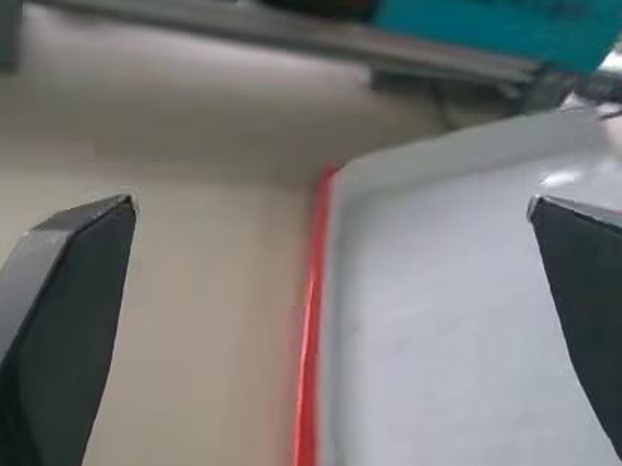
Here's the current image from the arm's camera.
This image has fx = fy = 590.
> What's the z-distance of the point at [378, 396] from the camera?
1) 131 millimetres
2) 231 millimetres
2) 231 millimetres
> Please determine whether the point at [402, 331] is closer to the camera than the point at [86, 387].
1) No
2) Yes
1) No
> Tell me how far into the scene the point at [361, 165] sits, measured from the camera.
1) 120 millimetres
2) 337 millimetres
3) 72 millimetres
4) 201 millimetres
2) 337 millimetres
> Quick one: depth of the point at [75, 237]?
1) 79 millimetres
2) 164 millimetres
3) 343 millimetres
1) 79 millimetres
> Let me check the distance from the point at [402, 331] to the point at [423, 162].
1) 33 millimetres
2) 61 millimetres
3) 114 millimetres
3) 114 millimetres
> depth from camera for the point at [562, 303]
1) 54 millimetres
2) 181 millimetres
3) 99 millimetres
3) 99 millimetres
